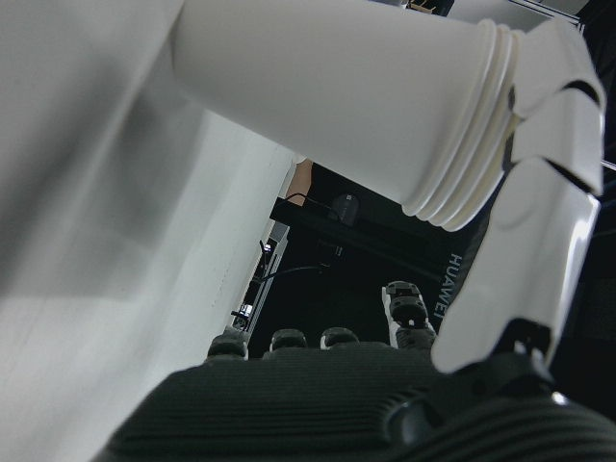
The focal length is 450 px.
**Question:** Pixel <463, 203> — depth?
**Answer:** 168 mm

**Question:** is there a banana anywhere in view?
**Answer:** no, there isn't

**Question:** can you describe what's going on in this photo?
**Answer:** a robot hand with jointed fingers is up close to a stack of nested cups, next to a pale flat surface. behind it there's a dark area with some cables and a dark panel with a brand name on it.

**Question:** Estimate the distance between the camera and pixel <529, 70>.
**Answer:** 109 mm

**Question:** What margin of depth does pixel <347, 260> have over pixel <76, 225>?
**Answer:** 593 mm

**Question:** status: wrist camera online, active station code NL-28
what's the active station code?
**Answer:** NL-28

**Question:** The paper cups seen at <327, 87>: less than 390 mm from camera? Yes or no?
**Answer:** yes

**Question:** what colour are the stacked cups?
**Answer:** white

